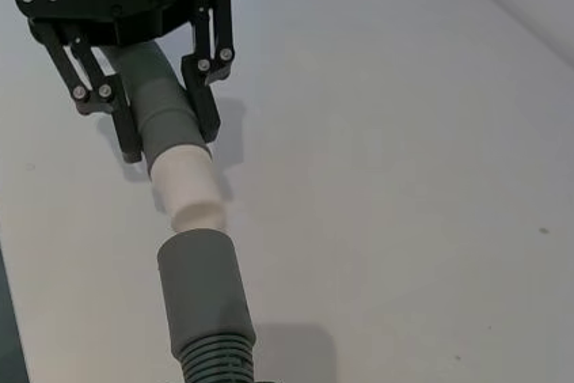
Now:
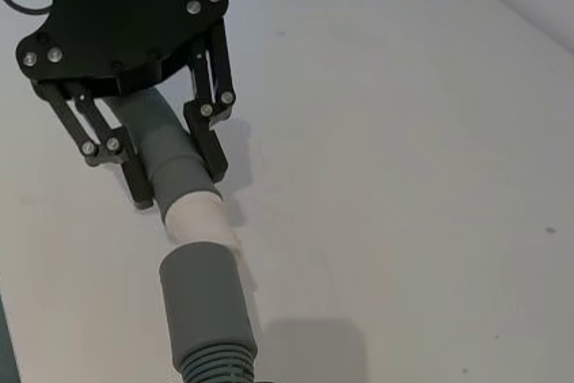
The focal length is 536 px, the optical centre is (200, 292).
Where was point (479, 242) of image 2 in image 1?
[475, 237]
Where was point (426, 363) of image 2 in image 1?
[420, 349]
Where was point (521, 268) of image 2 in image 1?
[515, 264]
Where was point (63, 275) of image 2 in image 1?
[63, 243]
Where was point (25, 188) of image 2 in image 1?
[27, 155]
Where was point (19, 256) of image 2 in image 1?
[20, 221]
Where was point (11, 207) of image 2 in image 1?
[13, 173]
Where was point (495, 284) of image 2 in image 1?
[489, 278]
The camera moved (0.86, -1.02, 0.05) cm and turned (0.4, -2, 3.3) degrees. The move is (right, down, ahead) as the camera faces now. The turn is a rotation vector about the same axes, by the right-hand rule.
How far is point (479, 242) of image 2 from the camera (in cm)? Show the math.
Same point in image 1: (475, 237)
Lens distortion: small
With the camera's turn undone = (475, 237) rotated by (-0.4, 2, -3.3) degrees = (495, 223)
Parallax in y = 223 - 242 = -19 px
Pixels from centre = 223 - 292 = -69 px
Depth = (focal length × move down - pixels from centre × move ahead) / parallax = (536 × (-1.02) - (-69) × 0.05) / (-19) = (-546.72 - (-3.45)) / (-19) = -543.27 / (-19) = 28.6 cm
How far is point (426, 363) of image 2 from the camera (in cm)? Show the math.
Same point in image 1: (420, 349)
Lens distortion: small
With the camera's turn undone = (420, 349) rotated by (-0.4, 2, -3.3) degrees = (445, 340)
Parallax in y = 340 - 363 = -23 px
Pixels from centre = 340 - 292 = 48 px
Depth = (focal length × move down - pixels from centre × move ahead) / parallax = (536 × (-1.02) - 48 × 0.05) / (-23) = (-546.72 - 2.4) / (-23) = -549.12 / (-23) = 23.9 cm
